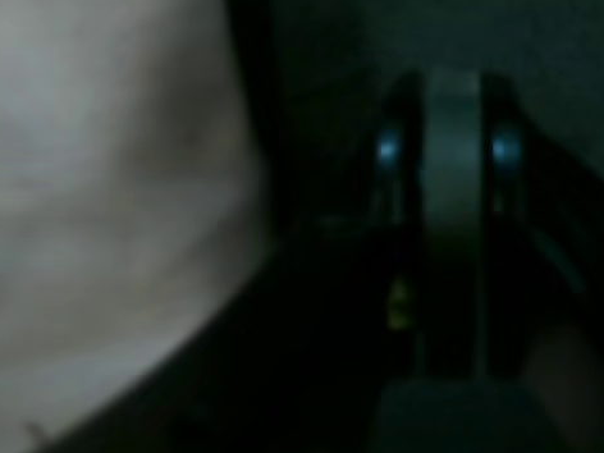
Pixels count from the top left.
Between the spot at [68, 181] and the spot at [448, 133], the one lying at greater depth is the spot at [68, 181].
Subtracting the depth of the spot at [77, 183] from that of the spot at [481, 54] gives -2.4cm.
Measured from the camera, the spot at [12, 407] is 19.4cm away.
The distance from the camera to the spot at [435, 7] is 14.2cm.
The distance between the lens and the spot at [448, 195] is 8.9cm.
